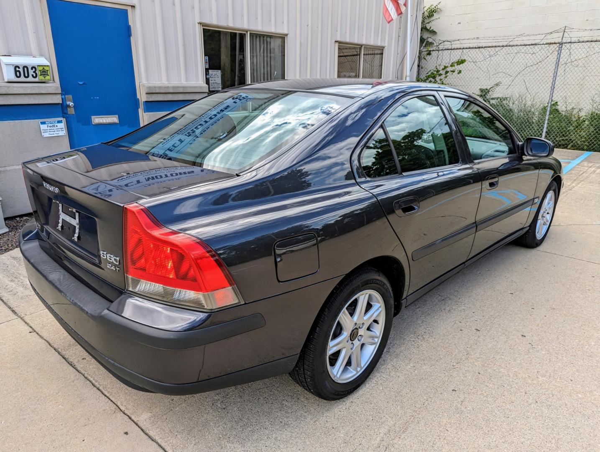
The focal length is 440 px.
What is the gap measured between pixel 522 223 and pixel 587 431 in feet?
7.29

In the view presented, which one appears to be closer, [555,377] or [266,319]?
[266,319]

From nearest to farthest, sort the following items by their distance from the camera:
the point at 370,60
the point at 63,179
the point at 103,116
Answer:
the point at 63,179 < the point at 103,116 < the point at 370,60

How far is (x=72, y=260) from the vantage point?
2.09 m

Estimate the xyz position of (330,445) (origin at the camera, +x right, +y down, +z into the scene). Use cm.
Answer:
(14, 103, 207)

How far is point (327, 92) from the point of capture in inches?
104

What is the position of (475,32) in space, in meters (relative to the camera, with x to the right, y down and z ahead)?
(5.23, -5.76, 13.11)

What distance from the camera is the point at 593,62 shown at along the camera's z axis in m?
11.1

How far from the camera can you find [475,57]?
510 inches

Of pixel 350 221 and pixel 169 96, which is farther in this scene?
pixel 169 96

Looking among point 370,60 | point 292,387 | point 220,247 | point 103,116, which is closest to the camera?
point 220,247

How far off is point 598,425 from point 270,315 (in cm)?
178

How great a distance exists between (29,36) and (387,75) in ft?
25.5

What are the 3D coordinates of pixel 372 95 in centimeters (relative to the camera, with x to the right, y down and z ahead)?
(42, -76, 255)

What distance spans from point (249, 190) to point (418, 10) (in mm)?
10816

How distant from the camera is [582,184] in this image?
24.2ft

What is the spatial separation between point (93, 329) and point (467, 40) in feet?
46.7

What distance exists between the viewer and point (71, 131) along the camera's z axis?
536 centimetres

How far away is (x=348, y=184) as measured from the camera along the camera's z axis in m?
2.20

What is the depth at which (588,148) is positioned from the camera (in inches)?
413

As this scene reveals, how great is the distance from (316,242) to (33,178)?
5.05ft

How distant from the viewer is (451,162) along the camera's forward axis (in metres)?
2.95

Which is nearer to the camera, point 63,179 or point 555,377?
point 63,179
